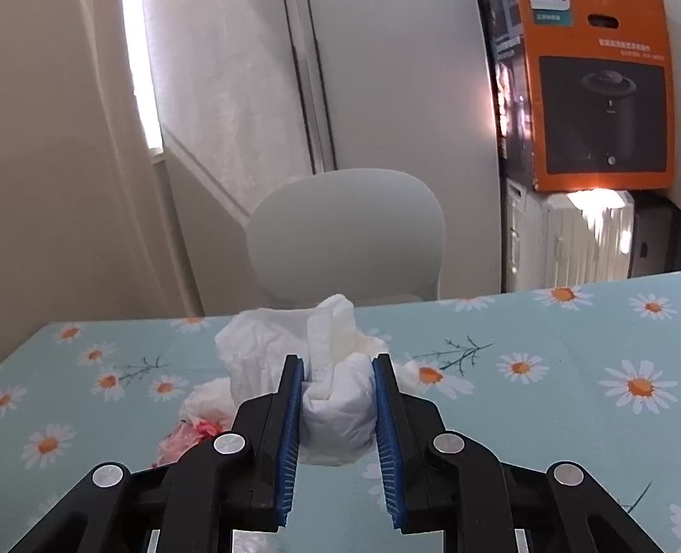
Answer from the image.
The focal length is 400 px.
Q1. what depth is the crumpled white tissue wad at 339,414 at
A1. 10.2 centimetres

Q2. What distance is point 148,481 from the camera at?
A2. 7.2 centimetres

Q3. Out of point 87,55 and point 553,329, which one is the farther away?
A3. point 87,55

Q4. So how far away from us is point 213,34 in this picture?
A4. 97.0 centimetres

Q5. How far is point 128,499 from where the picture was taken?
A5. 6.2 centimetres

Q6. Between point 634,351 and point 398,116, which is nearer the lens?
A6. point 634,351

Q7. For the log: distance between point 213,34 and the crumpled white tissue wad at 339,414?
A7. 119.6 centimetres

